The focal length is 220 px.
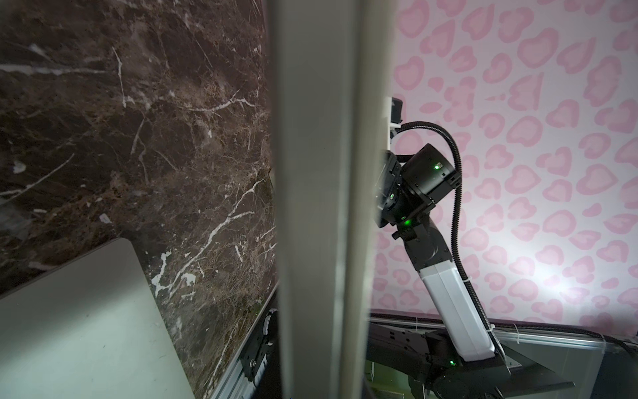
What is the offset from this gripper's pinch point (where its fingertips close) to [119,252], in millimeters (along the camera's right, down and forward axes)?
(-191, -1, 125)

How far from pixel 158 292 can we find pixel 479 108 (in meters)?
0.74

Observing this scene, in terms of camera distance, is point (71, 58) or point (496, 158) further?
point (496, 158)

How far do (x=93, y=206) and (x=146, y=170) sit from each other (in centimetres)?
6.4

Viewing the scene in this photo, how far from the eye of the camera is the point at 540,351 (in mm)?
654

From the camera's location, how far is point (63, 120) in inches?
7.61

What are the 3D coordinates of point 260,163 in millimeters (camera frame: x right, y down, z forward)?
(-121, -77, 526)

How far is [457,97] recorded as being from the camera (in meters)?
0.56

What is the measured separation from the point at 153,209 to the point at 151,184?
28 mm

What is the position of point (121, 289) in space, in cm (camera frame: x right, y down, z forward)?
(-18.9, 8.4, 22.2)

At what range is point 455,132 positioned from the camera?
1.923ft

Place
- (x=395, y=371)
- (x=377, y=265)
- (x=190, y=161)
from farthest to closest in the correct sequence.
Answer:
(x=377, y=265)
(x=395, y=371)
(x=190, y=161)

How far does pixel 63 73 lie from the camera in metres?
0.19

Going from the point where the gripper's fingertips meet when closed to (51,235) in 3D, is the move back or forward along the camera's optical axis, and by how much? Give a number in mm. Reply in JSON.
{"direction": "forward", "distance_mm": 89}

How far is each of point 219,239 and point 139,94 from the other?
0.22m

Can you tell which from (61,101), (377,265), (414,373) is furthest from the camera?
(377,265)

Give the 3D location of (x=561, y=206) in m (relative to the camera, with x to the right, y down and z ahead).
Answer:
(0.642, 0.019, 0.572)

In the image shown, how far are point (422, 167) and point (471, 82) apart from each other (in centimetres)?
38.9

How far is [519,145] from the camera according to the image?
0.56 metres

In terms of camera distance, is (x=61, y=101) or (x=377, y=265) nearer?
(x=61, y=101)

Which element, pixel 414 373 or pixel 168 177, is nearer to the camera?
pixel 168 177

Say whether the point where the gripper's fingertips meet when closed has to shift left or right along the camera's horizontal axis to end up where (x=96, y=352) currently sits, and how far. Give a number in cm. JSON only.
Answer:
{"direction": "left", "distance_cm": 19.5}

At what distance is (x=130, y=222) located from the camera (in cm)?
24.3

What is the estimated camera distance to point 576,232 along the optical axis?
580 millimetres

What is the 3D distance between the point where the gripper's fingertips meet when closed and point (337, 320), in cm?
4.0

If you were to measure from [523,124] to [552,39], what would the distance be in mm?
167

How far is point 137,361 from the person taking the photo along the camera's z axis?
0.772 feet
